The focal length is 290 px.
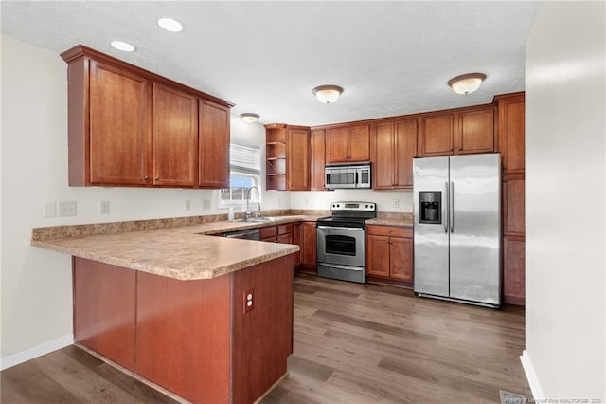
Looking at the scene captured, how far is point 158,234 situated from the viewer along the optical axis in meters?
2.72

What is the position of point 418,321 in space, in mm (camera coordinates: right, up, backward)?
(1185, -1223, -2988)

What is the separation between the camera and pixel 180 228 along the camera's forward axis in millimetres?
3340

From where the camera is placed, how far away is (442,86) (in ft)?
10.4

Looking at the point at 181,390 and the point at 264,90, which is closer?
the point at 181,390

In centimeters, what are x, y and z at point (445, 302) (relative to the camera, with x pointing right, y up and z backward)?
(174, -122, -358)

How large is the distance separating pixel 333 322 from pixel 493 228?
2129 mm

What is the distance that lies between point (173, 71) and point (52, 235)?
1754 millimetres

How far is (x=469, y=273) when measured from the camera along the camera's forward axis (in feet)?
11.4

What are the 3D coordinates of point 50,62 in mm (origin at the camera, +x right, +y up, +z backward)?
(-2062, 1141, -2391)

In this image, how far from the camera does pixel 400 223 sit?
414 centimetres

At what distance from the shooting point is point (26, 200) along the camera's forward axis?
2.25 m

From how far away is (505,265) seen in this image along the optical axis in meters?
3.47

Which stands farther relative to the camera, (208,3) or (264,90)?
(264,90)

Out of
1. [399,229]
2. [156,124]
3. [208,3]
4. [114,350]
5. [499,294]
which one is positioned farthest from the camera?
[399,229]

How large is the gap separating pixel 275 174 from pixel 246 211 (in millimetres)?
864

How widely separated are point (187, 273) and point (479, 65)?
2942 mm

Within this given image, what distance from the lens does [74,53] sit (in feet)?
7.65

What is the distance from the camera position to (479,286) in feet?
11.2

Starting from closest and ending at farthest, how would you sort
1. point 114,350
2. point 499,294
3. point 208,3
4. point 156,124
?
point 208,3, point 114,350, point 156,124, point 499,294

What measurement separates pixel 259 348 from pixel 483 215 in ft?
9.67

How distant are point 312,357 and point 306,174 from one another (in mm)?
3237
